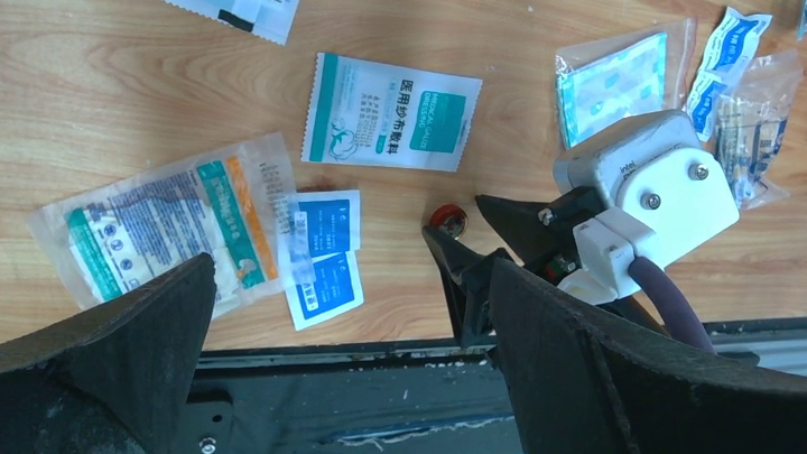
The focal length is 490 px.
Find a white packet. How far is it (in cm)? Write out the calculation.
Position in the image: (389, 117)
Endpoints: (383, 166), (400, 67)
Apparent size = sqrt((400 - 383)**2 + (166 - 67)**2) = 100 px
Physical size ~ 5.8 cm
Distance = focal length * physical size / apparent size = 490 * 5.8 / 100 = 28.4 cm
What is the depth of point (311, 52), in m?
0.25
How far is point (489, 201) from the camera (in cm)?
30.2
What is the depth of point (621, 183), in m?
0.15
